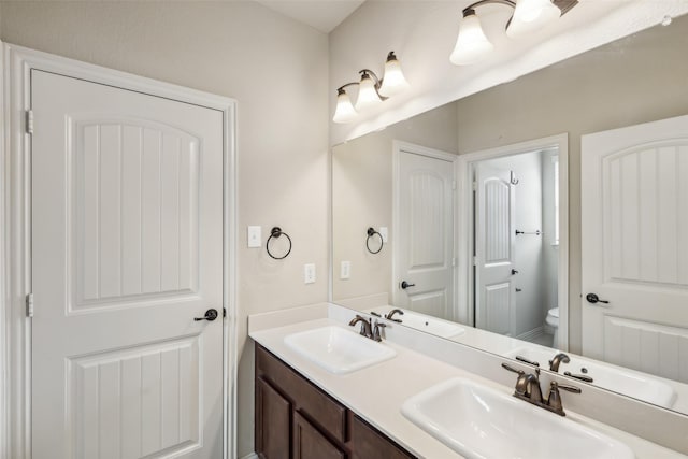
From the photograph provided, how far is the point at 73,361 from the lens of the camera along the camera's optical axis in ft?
4.55

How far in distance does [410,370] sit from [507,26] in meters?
1.34

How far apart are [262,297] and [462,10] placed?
1.68m

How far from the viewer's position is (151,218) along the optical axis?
5.03 ft

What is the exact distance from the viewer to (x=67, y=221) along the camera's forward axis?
1354 millimetres

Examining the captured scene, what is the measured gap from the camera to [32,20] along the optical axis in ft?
4.26

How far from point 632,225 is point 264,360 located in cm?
162

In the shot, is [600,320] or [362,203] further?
[362,203]

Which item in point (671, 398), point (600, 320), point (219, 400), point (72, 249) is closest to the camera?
point (671, 398)

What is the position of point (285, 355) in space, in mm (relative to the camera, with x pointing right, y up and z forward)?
(-272, -583, 1515)

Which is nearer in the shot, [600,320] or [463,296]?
[600,320]

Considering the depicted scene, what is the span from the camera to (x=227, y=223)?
1.74 meters

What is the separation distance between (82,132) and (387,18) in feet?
5.05

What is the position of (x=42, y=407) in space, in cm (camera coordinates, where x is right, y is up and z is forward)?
(-122, -72, 133)

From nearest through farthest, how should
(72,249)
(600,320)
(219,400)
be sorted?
(600,320), (72,249), (219,400)

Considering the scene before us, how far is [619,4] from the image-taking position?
3.11ft

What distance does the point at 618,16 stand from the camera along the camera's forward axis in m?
0.95

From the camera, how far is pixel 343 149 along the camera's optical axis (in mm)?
2070

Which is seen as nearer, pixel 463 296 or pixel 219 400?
pixel 463 296

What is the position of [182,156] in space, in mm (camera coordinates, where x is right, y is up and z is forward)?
(-800, 362, 1616)

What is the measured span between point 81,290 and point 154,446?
0.82 m

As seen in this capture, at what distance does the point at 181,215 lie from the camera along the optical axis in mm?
1614

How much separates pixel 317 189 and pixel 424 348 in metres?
1.13
